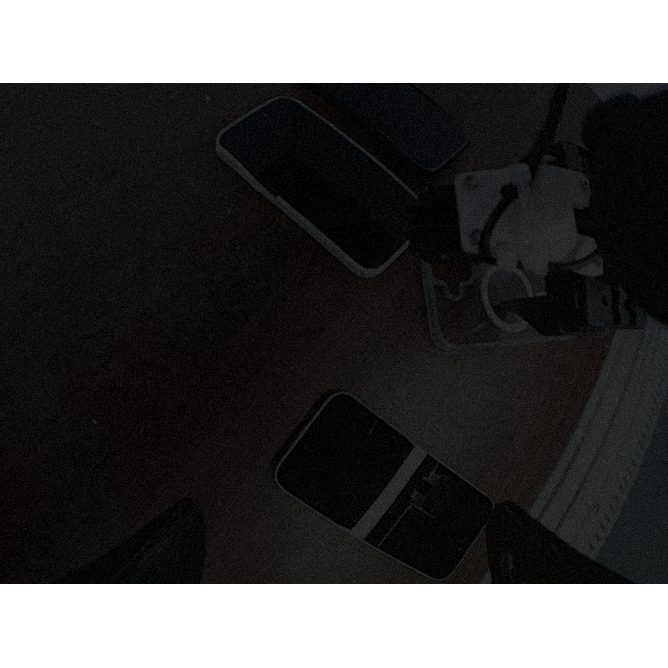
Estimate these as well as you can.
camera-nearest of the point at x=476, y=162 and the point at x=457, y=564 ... The point at x=457, y=564
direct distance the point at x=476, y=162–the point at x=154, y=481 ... 0.345 meters
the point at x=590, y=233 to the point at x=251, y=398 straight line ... 0.202 meters
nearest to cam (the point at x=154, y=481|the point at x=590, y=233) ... The point at x=590, y=233
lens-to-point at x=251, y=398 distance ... 0.201 meters
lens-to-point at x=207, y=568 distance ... 0.179 meters
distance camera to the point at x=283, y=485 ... 0.193 meters
